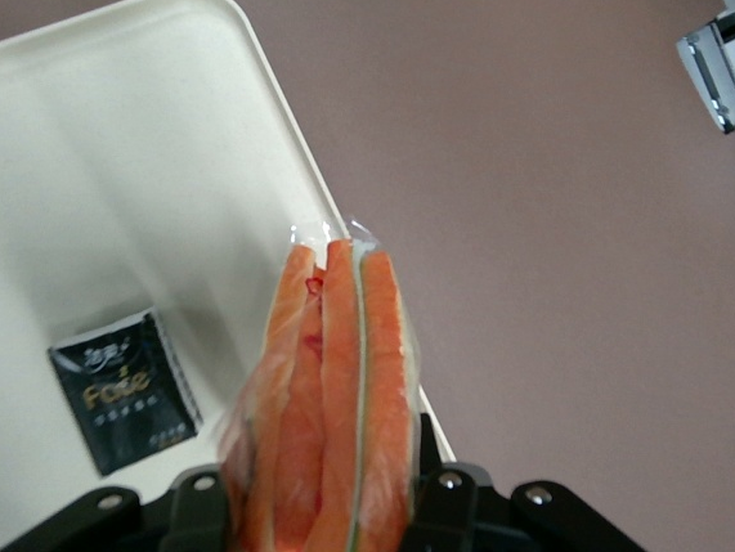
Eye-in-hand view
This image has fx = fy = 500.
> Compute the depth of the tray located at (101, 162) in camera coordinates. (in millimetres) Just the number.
280
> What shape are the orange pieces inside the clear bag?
Long, narrow strips
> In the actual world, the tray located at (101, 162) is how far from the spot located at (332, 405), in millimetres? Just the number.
234
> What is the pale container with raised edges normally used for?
Holding or carrying items
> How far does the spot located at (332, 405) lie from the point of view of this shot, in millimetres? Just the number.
121
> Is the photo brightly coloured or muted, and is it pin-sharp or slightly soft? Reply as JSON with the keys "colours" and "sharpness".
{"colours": "muted", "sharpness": "slightly soft"}
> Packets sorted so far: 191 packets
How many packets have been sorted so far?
So far, 191 packets have been sorted.
